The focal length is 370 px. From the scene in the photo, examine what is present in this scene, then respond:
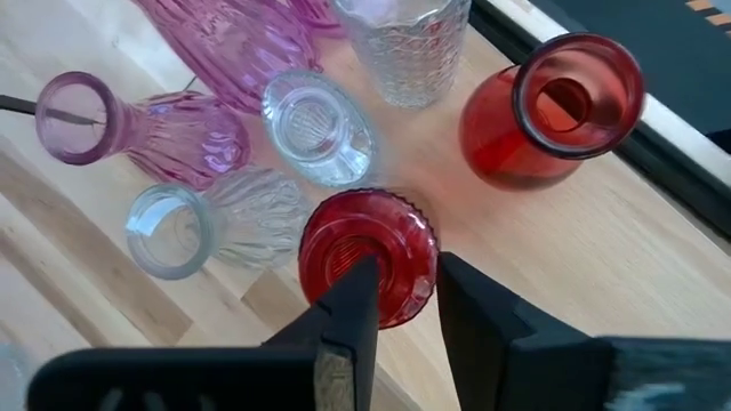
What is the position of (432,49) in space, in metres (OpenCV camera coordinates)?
(0.024, -0.063, 0.148)

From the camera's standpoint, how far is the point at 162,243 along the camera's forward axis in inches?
5.68

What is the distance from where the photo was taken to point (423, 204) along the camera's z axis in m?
0.238

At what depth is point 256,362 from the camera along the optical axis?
35 mm

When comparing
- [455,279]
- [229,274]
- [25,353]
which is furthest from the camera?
[25,353]

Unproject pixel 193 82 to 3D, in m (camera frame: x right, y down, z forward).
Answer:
(-0.149, -0.103, 0.307)

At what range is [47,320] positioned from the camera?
1.110 ft

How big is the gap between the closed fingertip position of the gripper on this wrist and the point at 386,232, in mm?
14

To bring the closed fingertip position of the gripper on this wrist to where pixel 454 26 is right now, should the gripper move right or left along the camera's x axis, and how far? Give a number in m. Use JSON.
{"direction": "right", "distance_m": 0.021}

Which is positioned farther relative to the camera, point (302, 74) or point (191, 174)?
point (191, 174)

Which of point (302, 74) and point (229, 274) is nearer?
point (302, 74)

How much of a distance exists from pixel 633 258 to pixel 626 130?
5.22 inches

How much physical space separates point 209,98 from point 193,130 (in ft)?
0.077

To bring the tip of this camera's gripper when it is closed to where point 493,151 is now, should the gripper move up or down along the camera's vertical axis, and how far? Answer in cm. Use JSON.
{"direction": "up", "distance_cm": 4.5}

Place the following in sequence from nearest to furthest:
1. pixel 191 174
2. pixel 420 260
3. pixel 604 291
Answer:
pixel 420 260, pixel 191 174, pixel 604 291

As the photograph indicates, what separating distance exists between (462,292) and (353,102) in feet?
0.383

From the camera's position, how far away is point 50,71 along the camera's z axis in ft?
1.079

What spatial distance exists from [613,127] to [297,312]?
253 mm

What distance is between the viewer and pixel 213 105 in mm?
206

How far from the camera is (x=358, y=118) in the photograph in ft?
0.549

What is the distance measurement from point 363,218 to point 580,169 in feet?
0.542

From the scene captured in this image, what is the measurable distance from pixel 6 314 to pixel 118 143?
1.098 ft

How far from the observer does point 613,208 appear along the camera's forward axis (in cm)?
21.8

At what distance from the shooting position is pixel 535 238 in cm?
22.7

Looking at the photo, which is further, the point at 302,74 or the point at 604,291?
the point at 604,291

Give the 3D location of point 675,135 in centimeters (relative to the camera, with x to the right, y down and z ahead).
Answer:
(19.7, -4.6, 23.8)

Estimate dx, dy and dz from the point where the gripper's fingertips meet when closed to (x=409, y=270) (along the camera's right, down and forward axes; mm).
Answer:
(1, 2, 7)
